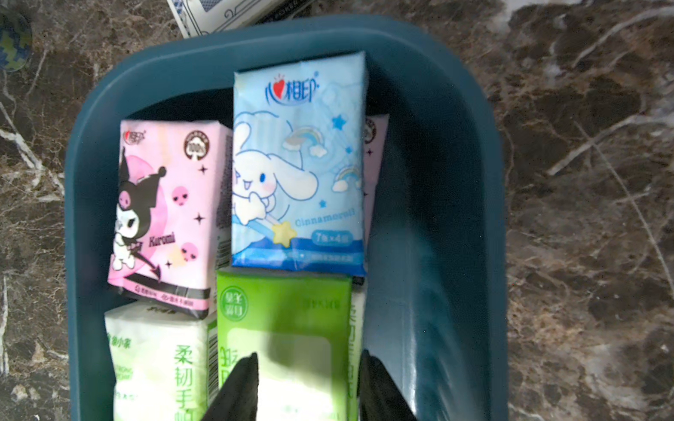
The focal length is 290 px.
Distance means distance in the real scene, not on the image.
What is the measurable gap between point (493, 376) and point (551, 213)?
3.69 inches

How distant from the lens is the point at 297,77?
10.6 cm

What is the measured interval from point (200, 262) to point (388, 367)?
0.374 ft

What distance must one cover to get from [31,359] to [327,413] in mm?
247

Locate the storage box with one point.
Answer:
[432, 161]

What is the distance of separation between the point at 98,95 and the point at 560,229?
0.216 meters

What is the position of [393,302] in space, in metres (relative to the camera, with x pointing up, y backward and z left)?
(-0.046, -0.161, -0.029)

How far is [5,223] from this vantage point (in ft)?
0.632

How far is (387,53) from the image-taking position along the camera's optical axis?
0.104 m

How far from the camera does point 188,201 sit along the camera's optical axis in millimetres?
109

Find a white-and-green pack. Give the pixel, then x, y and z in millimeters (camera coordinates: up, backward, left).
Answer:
(154,366), at (-60, -113, 76)

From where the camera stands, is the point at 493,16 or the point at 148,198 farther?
the point at 493,16

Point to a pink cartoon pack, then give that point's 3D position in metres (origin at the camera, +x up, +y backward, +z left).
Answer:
(168,206), at (0.002, -0.111, 0.069)

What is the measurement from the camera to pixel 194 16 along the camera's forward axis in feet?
0.489

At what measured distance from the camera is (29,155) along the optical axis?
18.8 cm

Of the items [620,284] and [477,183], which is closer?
[477,183]

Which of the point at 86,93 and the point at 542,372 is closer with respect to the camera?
the point at 542,372

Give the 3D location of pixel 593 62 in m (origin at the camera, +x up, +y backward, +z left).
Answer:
(0.066, -0.150, -0.119)

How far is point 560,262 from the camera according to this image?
0.509 feet

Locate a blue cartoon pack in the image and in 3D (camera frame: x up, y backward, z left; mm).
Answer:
(298, 169), at (14, -105, 15)

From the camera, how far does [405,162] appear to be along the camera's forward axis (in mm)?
157

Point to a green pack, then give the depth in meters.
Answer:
[284,317], 0.106 meters
